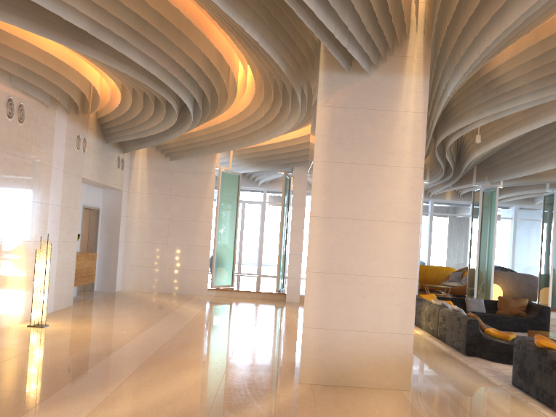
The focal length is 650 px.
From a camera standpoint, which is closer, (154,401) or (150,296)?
(154,401)

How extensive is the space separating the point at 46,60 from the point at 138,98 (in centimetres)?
300

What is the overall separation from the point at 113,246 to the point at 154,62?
9385 millimetres

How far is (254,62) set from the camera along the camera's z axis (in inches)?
329

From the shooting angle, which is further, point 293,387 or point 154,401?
point 293,387

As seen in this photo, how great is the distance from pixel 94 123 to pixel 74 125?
1349mm

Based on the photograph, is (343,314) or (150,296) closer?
(343,314)

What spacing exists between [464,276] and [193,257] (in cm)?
884

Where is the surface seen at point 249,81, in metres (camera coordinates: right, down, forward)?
(-0.49, -2.23, 11.39)

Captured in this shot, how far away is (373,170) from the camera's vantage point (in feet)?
23.9

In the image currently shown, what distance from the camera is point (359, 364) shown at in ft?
23.5

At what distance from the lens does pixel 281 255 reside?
57.1 ft

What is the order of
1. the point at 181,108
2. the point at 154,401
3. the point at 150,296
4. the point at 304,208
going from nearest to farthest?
the point at 154,401, the point at 181,108, the point at 150,296, the point at 304,208

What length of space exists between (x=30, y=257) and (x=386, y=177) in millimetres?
6340

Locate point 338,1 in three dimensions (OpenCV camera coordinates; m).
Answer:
(0.53, -1.80, 5.67)

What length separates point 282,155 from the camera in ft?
53.9

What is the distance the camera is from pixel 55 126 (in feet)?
37.4

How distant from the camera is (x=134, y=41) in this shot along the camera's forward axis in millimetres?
7062

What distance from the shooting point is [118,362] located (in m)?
7.65

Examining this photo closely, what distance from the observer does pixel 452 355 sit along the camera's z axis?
982 centimetres

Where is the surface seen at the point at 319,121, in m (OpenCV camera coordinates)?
(0.46, -0.97, 7.31)

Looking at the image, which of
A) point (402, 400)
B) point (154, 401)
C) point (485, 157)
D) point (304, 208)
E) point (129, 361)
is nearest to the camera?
point (154, 401)

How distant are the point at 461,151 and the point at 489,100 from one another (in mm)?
6549
